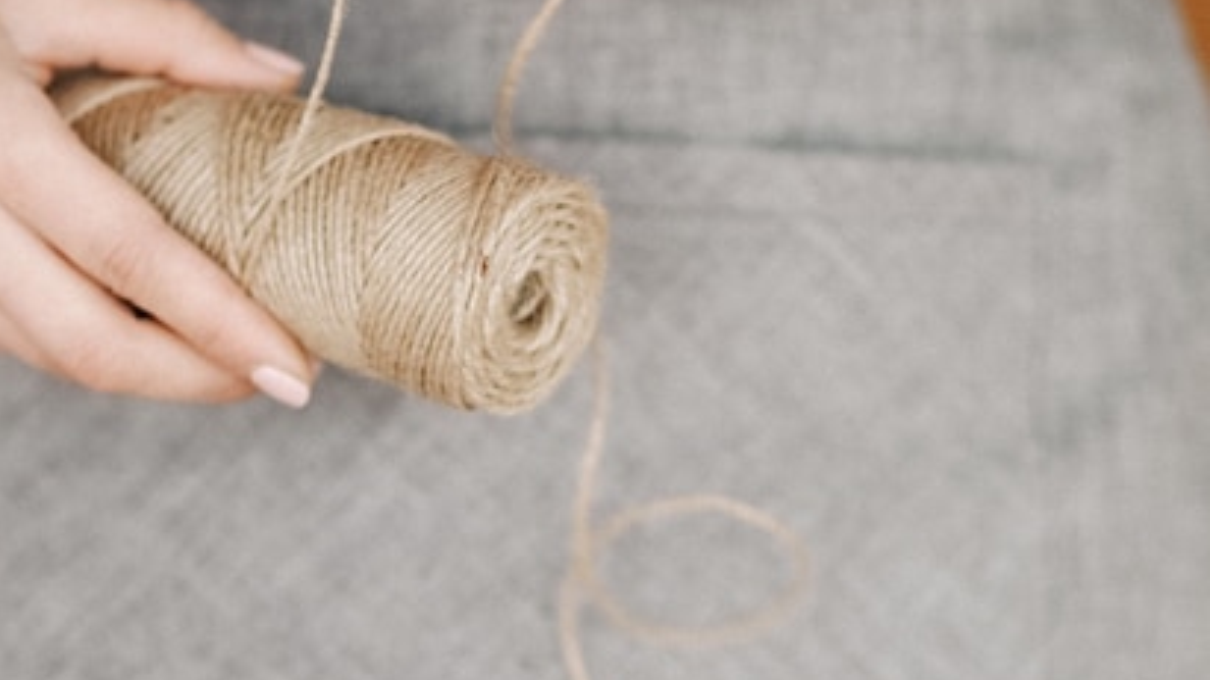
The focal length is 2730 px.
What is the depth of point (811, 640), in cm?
52.8
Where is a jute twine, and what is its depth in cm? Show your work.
Pixel: (372, 234)
Edges: (66, 104), (590, 334)
Apparent size = √((590 − 66)² + (334 − 104)²) = 572 px
Real size ≈ 10.5 cm
Distance = focal length × real size ÷ apparent size = 2730 × 10.5 ÷ 572 = 50.1 cm
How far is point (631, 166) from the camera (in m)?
0.551
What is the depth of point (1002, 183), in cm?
55.1
